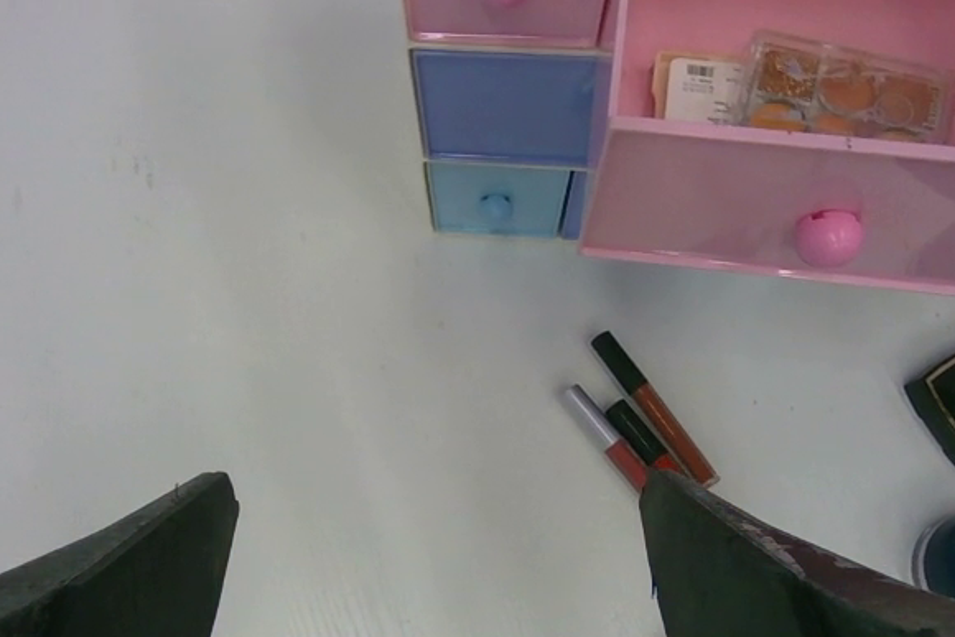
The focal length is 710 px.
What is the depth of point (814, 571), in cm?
9.0
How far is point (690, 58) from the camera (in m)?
0.264
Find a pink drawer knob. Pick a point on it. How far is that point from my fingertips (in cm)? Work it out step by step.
Where the fingertips would meet: pixel (436, 486), depth ~ 14.9 cm
Pink drawer knob: pixel (829, 234), depth ~ 21.1 cm
Ahead = object depth - fingertip depth = 21.1 - 14.9 = 6.2 cm
Right of the fingertips ~ 11.7 cm
Down from the fingertips ~ -6.7 cm
Distance = sqrt(ahead**2 + right**2 + down**2) = sqrt(6.2**2 + 11.7**2 + (-6.7)**2) = 14.8 cm
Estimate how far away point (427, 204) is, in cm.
44.7
